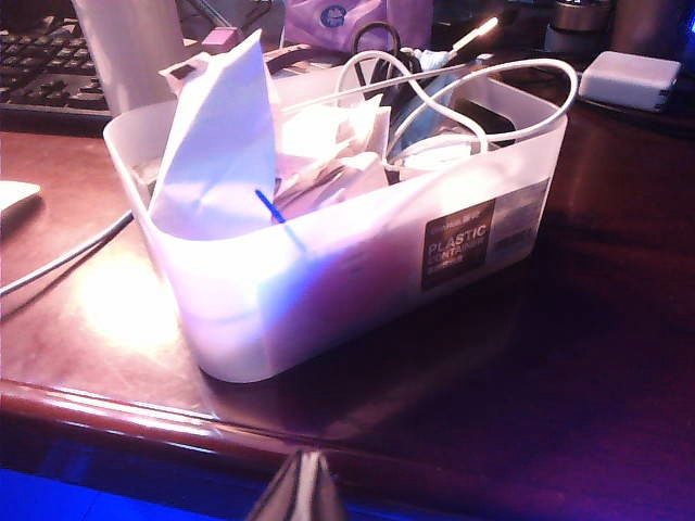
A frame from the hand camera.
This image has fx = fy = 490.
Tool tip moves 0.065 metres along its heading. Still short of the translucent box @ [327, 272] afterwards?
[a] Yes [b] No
[a] Yes
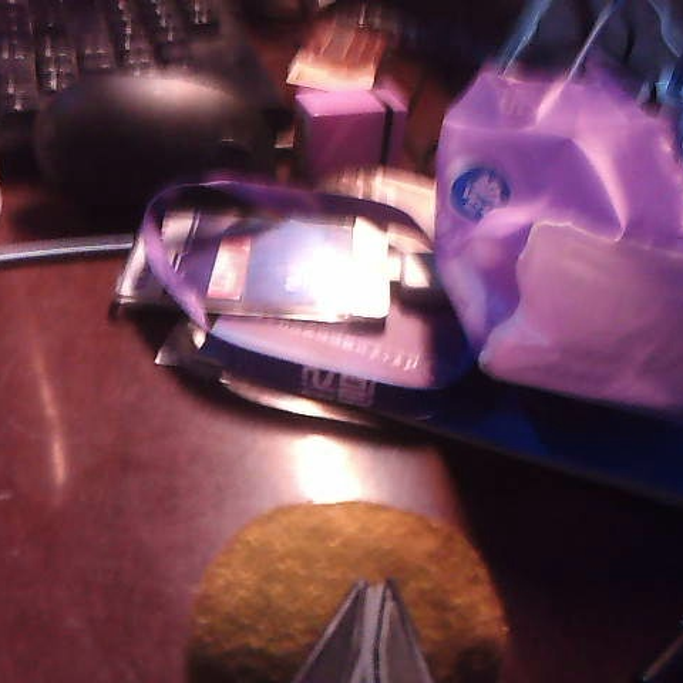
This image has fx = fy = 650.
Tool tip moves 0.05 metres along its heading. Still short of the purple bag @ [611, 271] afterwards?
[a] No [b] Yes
[b] Yes
